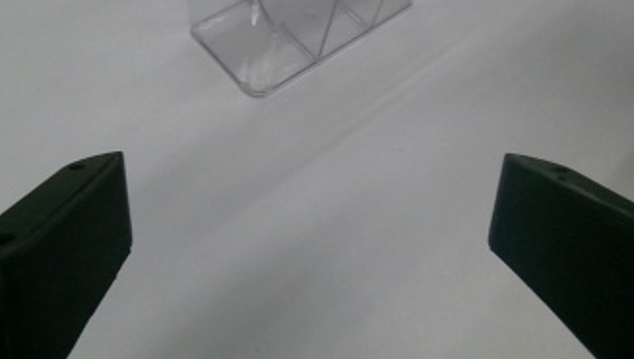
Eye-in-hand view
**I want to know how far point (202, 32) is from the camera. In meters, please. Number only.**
0.21

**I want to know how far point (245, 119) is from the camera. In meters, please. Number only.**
0.20

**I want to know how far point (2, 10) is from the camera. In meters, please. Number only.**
0.20

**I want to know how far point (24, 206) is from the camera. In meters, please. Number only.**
0.07

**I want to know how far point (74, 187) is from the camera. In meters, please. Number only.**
0.08

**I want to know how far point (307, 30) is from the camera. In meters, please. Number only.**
0.19

